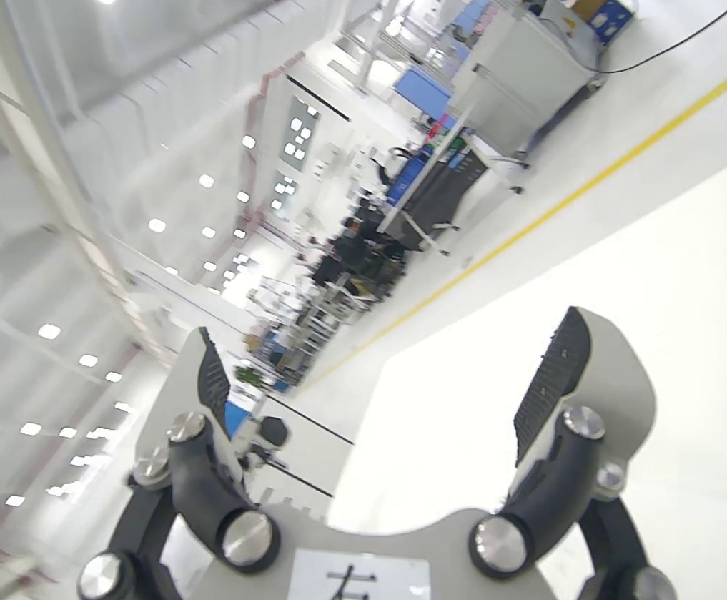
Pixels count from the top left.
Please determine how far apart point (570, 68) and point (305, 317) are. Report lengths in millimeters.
Best guess: 4832 millimeters.

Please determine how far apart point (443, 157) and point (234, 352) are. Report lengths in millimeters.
Best guess: 4405 millimeters.

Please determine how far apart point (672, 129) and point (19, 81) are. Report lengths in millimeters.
Best guess: 4021 millimeters.

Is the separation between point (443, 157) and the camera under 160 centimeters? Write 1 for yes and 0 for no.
0

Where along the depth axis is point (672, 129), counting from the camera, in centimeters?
The camera is 153.2 centimeters from point (672, 129).

